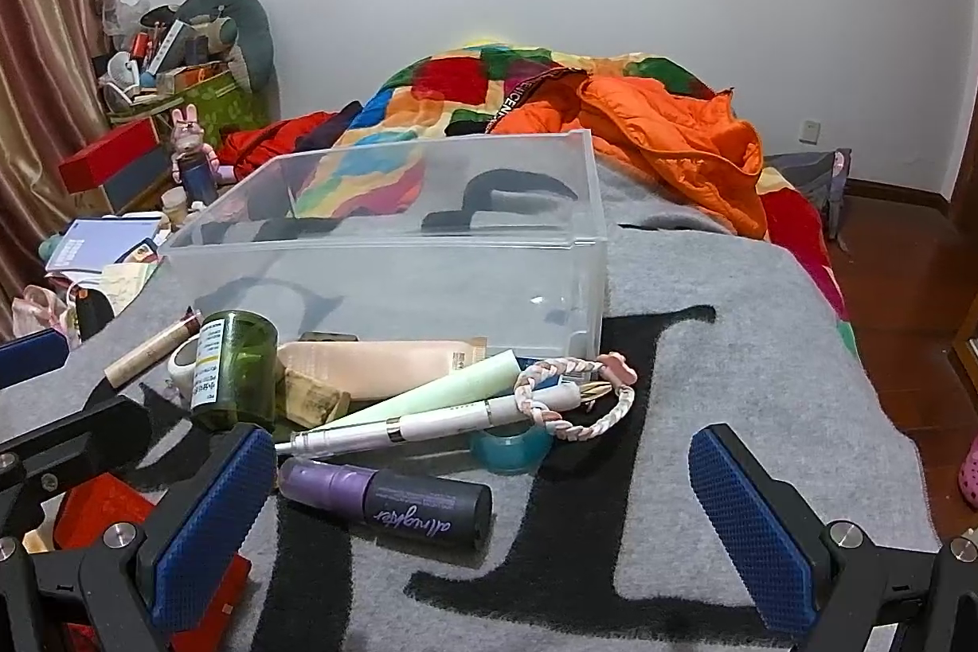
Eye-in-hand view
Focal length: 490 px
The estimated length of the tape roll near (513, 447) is 3.4 cm.
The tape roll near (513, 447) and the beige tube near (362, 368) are 8.5 cm apart.
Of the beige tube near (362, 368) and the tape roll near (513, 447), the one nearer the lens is the tape roll.
